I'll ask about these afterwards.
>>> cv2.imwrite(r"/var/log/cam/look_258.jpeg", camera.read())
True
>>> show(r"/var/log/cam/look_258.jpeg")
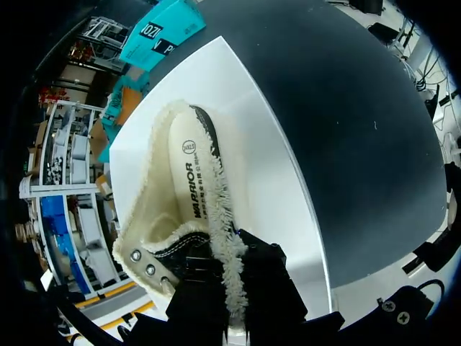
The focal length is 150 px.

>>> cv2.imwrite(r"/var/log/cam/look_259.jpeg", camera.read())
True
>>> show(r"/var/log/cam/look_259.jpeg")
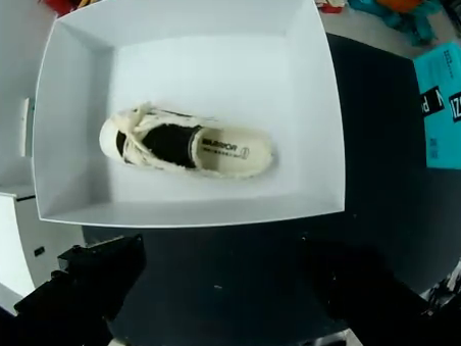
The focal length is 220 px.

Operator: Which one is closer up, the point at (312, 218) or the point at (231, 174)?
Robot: the point at (231, 174)
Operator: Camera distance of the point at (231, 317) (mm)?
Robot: approximately 361 mm
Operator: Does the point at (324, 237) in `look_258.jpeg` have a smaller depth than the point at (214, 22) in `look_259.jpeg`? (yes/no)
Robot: yes
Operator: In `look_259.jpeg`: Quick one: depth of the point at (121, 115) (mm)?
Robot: approximately 260 mm
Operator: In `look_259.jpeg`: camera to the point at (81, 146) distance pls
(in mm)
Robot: approximately 306 mm
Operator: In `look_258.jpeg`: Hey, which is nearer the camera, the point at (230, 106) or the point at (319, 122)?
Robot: the point at (319, 122)
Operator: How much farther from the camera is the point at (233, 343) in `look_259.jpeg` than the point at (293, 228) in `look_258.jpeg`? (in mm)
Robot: 143 mm
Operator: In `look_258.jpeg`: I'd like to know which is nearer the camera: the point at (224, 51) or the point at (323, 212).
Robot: the point at (224, 51)
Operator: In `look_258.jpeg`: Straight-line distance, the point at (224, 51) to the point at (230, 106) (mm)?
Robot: approximately 129 mm
